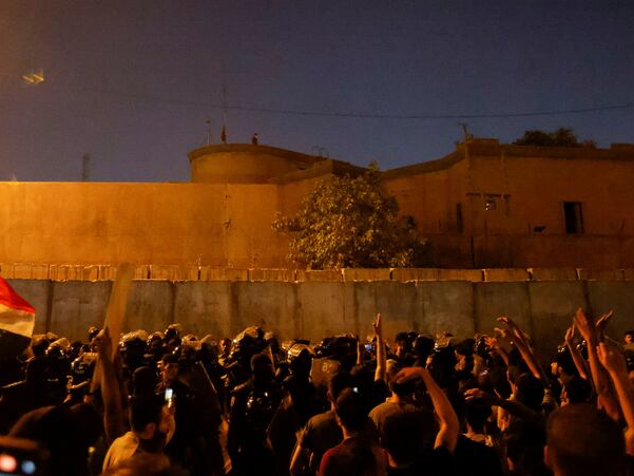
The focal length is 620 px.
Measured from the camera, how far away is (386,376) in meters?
5.78

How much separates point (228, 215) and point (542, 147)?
16.0 meters

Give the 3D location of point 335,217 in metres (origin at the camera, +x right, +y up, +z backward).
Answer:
(0.78, 0.84, -26.14)

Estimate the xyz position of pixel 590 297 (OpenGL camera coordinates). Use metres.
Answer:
(7.51, -1.63, -17.54)

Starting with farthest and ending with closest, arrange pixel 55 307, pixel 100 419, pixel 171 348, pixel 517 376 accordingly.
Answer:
1. pixel 55 307
2. pixel 171 348
3. pixel 517 376
4. pixel 100 419

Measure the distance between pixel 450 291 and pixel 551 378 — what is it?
30.9 ft

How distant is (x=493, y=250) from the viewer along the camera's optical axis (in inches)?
1133

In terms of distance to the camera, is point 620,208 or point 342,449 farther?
point 620,208

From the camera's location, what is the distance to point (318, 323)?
16.4 metres

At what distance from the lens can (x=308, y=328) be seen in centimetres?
1641

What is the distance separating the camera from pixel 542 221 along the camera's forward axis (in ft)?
102

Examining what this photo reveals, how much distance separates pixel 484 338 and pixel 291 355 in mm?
6297

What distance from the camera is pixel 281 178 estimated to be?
30.8m

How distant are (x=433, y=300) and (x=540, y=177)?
678 inches

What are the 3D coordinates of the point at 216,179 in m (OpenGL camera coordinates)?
(-5.92, 3.43, -36.54)

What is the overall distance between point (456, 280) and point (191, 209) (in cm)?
1614

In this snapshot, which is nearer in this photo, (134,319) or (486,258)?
(134,319)

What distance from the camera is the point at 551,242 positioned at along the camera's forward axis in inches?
1167

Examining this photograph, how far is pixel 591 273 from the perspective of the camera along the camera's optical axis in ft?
62.5

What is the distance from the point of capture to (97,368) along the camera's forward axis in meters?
4.32

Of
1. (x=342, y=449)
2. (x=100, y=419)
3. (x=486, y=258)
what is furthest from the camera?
(x=486, y=258)

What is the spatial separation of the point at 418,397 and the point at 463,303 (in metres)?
12.3

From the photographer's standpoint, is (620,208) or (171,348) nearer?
(171,348)
